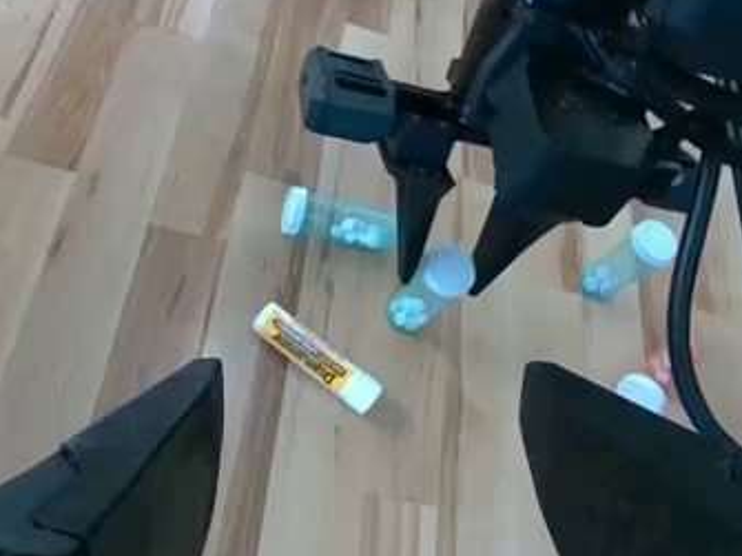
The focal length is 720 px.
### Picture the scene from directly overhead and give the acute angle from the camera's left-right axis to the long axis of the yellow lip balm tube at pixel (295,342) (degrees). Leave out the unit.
33

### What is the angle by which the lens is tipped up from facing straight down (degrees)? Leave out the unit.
33

